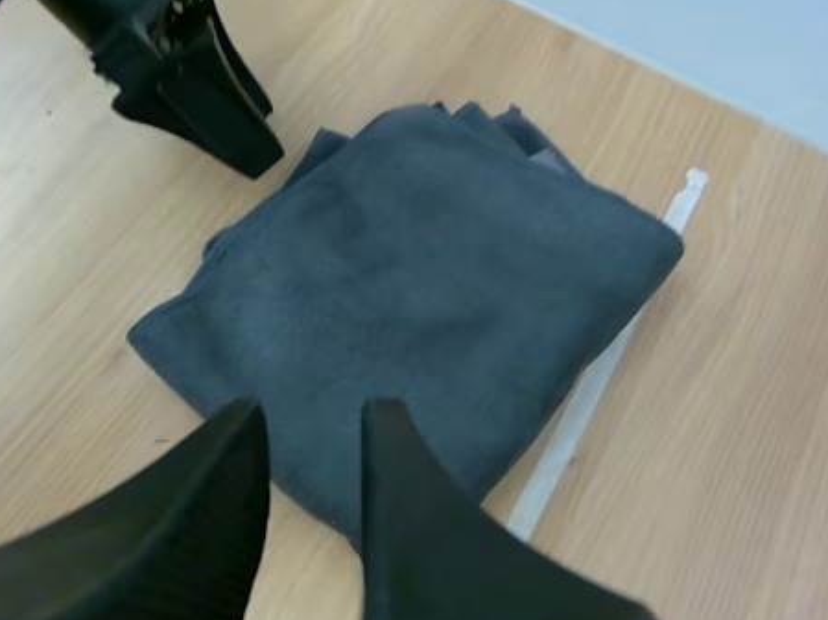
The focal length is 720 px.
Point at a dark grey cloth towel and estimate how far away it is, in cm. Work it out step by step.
Location: (441, 274)
Endpoints: (284, 187), (545, 421)
Span in the image = √((545 - 284)² + (421 - 187)²) = 351 px
Actual span ≈ 17.0 cm
Depth = focal length × actual span / span in the image = 720 × 17.0 / 351 = 34.9 cm
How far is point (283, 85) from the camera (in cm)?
43.3
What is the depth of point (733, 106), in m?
0.44
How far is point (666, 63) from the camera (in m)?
0.45
